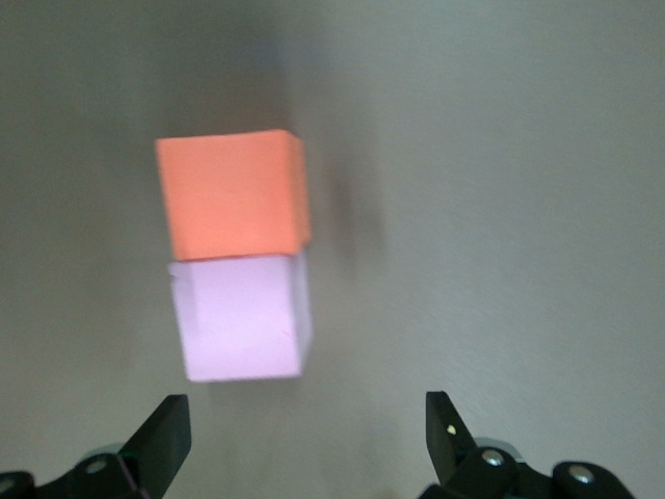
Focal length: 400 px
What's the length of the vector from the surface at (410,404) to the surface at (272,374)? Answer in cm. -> Straight line: 10.9 cm.
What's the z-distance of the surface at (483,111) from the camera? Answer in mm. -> I'd say 234 mm.
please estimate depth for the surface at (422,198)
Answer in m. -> 0.243 m, roughly.
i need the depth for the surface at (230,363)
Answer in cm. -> Around 20.3 cm.
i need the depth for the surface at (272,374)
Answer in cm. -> I'd estimate 20.3 cm.
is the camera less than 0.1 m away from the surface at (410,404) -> No
